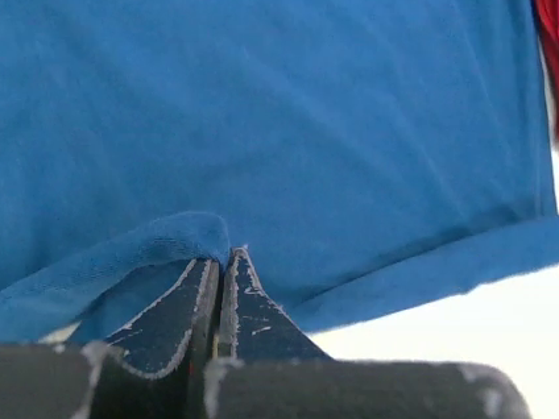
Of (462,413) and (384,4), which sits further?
(384,4)

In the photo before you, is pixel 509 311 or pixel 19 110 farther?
pixel 509 311

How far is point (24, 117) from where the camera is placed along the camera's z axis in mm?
267

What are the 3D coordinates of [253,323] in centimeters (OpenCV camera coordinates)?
(-0.5, 2.0, 9.0)

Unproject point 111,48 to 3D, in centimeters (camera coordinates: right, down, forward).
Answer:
(-10.0, -9.6, 29.8)

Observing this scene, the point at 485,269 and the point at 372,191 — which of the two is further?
the point at 485,269

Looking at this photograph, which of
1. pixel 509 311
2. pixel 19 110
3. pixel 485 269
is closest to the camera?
pixel 19 110

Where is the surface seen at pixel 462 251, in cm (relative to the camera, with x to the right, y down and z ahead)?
(15.4, 3.5, 44.7)

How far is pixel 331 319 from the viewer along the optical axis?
0.379m

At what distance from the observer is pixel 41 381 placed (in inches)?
1.25

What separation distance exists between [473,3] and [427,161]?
0.160 metres

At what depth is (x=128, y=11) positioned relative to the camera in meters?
0.306

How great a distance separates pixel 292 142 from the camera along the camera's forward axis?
0.368 metres

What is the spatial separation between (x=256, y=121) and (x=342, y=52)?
0.099m

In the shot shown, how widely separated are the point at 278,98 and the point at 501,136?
0.816ft

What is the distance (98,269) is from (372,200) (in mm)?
237

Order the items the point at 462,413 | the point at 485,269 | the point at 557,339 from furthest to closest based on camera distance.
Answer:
the point at 557,339 → the point at 485,269 → the point at 462,413

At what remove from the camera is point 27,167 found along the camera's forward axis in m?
0.263

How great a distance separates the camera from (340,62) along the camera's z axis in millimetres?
396

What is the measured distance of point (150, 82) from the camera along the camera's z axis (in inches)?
12.24

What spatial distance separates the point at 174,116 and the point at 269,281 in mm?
128

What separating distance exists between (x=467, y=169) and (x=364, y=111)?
0.415 feet

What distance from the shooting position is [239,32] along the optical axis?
348 mm
